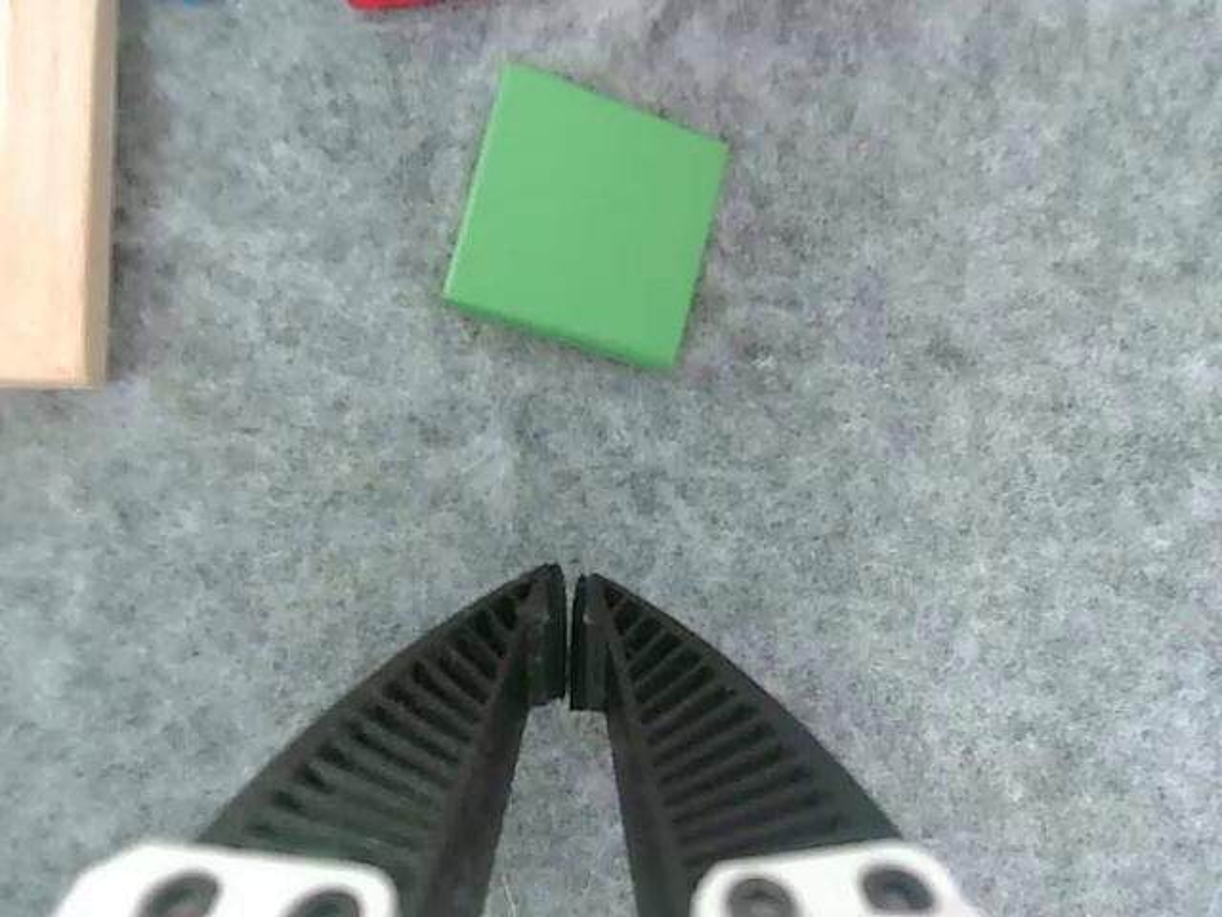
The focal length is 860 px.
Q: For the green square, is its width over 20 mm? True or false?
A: True
